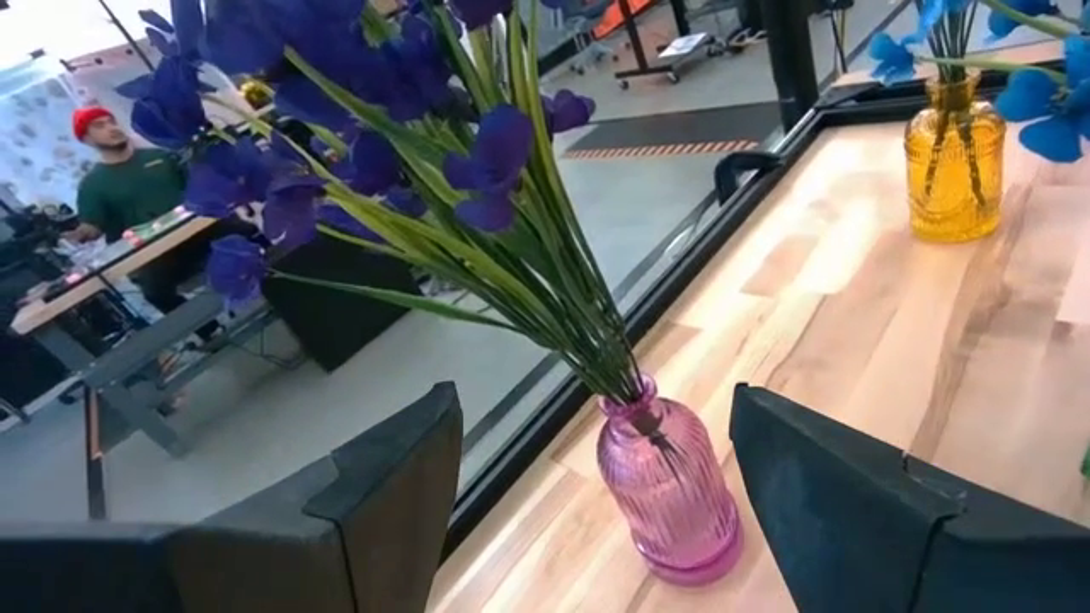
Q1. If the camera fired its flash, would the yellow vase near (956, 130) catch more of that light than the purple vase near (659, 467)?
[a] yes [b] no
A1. b

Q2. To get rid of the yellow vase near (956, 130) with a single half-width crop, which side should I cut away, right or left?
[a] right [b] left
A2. a

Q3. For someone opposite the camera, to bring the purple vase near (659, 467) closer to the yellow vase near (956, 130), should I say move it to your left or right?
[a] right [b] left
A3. b

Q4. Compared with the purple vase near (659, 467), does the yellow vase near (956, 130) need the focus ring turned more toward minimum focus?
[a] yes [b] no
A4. b

